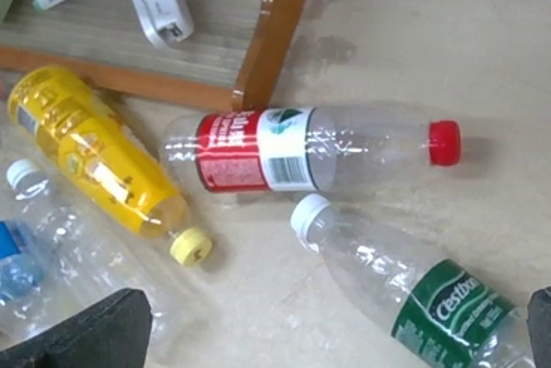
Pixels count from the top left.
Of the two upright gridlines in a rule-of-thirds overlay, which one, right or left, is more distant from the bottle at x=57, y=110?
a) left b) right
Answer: b
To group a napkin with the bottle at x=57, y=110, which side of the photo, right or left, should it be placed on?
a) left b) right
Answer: a
